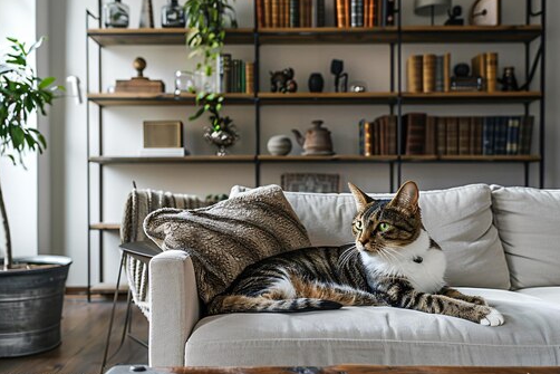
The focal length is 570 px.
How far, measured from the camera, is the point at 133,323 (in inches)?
137

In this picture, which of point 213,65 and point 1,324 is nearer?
point 1,324

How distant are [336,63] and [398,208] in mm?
2517

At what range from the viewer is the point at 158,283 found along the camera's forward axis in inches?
61.6

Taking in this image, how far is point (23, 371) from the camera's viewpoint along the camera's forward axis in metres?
2.57

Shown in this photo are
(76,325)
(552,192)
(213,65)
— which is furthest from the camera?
(213,65)

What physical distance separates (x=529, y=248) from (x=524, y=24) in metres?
2.63

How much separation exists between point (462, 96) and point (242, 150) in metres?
1.61

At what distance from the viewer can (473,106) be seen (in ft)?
14.1

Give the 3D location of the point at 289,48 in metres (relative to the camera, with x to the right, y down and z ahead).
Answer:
(0.07, -1.03, 4.29)

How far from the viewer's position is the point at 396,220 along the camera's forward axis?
5.92 ft

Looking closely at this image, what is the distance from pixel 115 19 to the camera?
13.3ft

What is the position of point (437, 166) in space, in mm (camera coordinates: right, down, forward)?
(1169, -149, 4271)

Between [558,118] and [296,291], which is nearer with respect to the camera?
[296,291]

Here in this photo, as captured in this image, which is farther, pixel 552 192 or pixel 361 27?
pixel 361 27

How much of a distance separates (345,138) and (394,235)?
256 cm

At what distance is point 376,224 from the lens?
1802 millimetres

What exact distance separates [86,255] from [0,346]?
1.56 m

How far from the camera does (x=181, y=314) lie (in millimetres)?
1561

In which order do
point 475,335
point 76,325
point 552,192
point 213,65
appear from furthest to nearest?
point 213,65, point 76,325, point 552,192, point 475,335

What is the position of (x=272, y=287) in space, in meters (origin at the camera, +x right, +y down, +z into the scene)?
(-0.02, 0.31, 1.79)

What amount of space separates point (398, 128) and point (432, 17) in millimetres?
915

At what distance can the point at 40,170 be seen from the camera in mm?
4000
